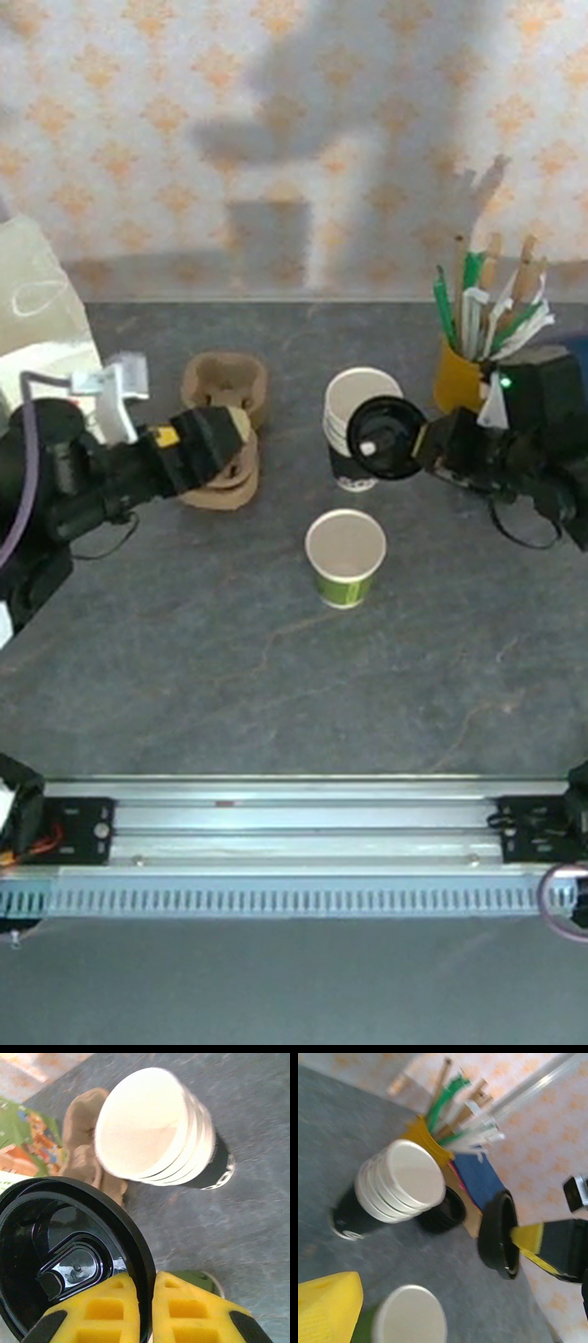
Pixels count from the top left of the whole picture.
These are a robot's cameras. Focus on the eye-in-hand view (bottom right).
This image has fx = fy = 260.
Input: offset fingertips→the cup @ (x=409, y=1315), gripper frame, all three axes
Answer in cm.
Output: 6.8cm to the left, 17.3cm down and 11.7cm forward
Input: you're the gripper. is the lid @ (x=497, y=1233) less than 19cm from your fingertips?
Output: yes
